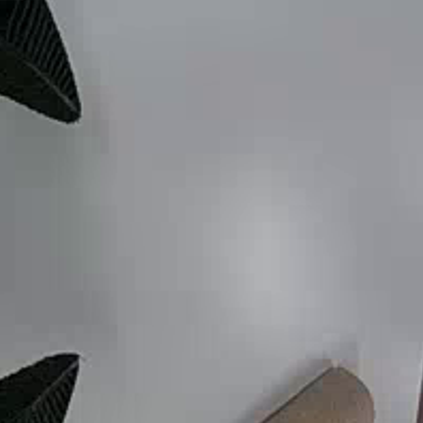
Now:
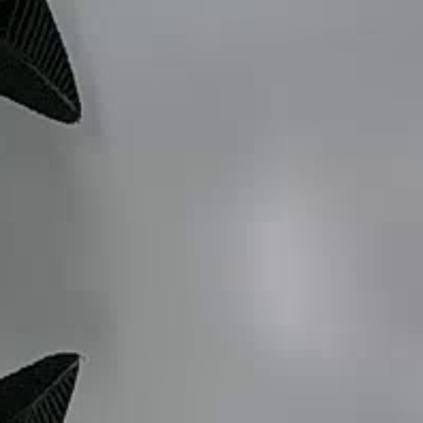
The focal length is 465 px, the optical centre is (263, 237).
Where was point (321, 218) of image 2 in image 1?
[255, 182]
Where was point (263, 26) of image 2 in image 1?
out of view
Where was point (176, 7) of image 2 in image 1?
out of view
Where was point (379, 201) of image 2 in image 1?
[321, 166]
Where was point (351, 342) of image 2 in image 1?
[298, 317]
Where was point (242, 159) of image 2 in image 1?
[157, 111]
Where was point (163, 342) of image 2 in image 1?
[75, 311]
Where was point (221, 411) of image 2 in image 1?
[151, 387]
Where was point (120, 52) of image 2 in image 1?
out of view
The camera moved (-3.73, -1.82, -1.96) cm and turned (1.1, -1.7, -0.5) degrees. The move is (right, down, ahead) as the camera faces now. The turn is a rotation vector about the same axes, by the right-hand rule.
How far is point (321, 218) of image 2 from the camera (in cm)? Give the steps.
Same point in image 1: (255, 182)
Lens distortion: small
Without the rotation = (255, 182) rotated by (-1.1, 1.7, 0.5) degrees = (269, 191)
Parallax in x = 269 - 321 = -52 px
Pixels from centre = 269 - 263 = 6 px
Depth = (focal length * move right - pixels from centre * move ahead) / parallax = (465 * (-3.73) - 6 * (-1.96)) / (-52) = (-1734.45 - (-11.76)) / (-52) = -1722.69 / (-52) = 33.1 cm
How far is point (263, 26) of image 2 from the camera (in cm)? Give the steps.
Same point in image 1: out of view, so can't triangulate
Estimated depth ~ 25.5 cm
